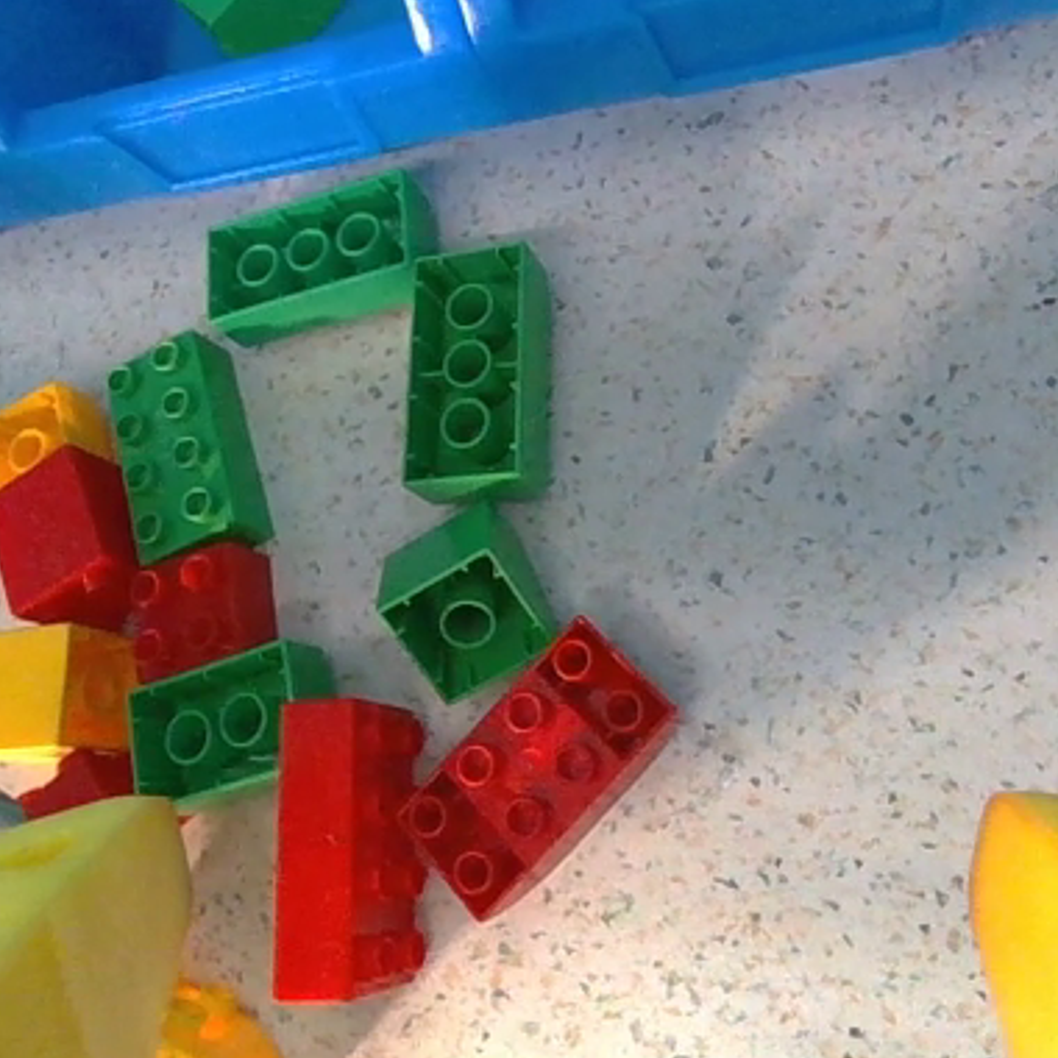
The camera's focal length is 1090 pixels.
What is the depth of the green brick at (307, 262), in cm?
31.5
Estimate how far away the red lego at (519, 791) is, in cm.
24.3
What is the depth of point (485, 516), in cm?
26.4
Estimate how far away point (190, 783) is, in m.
0.272
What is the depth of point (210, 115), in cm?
29.4
